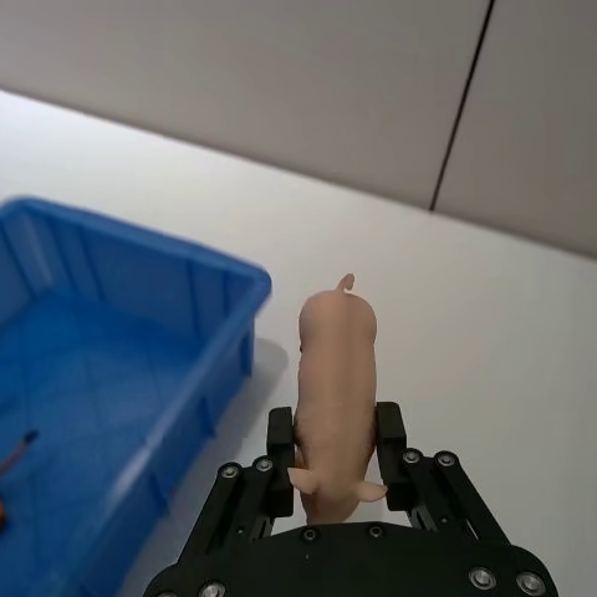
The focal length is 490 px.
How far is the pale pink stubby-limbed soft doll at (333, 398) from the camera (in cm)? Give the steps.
True size ≈ 2.7 cm
Edge pixels: (298, 400), (376, 397)
Size in the image = √((376 − 298)² + (400 − 397)²) = 78 px
Depth = focal length × true size ÷ size in the image = 490 × 2.7 ÷ 78 = 17.0 cm
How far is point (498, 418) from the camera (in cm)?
30.6
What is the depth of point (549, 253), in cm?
43.0
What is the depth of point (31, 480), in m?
0.248
